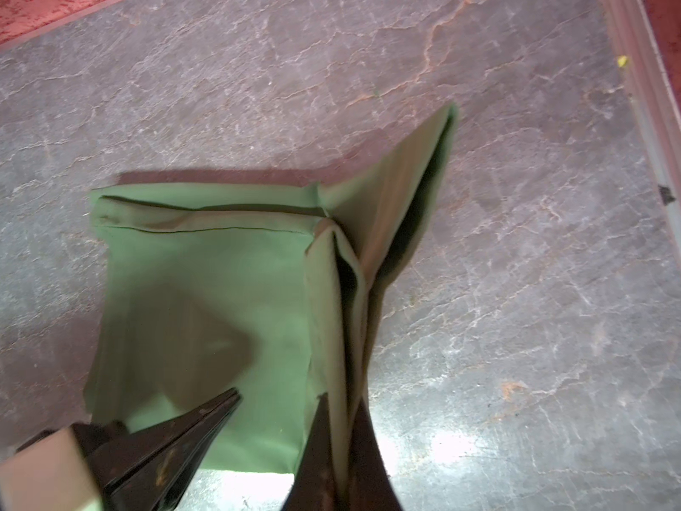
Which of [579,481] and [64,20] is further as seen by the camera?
[64,20]

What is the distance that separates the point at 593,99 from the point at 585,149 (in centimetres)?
4.0

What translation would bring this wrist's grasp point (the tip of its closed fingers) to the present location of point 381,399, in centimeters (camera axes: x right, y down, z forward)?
(3.7, 6.9, 15.9)

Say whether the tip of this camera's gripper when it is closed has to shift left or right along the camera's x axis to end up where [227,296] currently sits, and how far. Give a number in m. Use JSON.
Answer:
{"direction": "left", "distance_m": 0.102}

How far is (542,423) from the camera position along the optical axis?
0.778 ft

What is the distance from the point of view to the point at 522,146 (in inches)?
9.74

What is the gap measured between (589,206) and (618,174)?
0.106 feet

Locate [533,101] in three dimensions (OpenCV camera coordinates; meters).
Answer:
(0.165, -0.124, 0.247)

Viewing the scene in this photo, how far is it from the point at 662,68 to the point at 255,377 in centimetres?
46.1

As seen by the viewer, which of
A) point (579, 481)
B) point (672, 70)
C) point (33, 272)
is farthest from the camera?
point (33, 272)

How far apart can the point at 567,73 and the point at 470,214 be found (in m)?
0.137

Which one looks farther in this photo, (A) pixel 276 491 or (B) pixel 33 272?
(B) pixel 33 272

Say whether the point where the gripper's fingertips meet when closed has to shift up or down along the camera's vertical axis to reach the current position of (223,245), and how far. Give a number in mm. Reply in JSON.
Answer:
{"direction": "up", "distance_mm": 58}

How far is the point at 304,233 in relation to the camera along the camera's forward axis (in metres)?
0.248

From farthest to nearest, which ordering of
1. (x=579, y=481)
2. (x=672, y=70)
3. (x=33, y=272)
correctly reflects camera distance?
(x=33, y=272), (x=672, y=70), (x=579, y=481)

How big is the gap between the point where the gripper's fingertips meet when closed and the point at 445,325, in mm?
180

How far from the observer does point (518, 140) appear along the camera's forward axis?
0.813ft

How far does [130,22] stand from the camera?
0.308 metres

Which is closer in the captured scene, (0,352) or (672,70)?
(672,70)

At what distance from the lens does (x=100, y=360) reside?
28.7 centimetres

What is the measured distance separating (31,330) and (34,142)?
7.82 inches

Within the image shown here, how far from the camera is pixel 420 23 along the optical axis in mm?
263

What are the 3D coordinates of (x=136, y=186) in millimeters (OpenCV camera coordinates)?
(-206, -65, 284)

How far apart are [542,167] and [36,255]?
0.519 metres

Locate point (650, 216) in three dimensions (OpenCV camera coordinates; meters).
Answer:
(0.247, -0.029, 0.232)

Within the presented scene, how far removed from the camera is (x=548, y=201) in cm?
24.3

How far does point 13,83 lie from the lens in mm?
327
